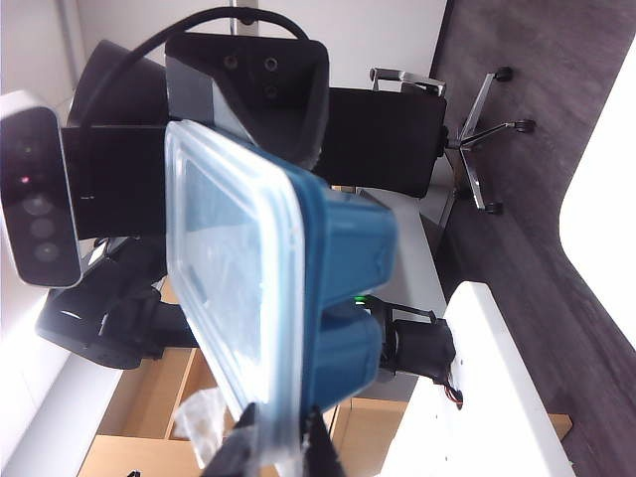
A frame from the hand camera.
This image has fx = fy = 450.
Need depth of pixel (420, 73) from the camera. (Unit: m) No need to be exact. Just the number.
3.4
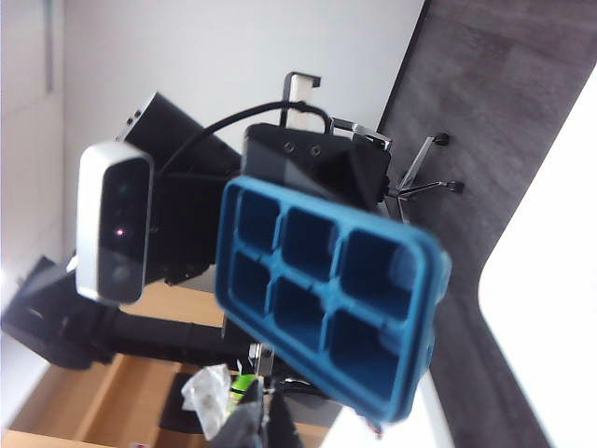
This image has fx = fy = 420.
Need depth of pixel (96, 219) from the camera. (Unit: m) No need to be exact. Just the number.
0.2
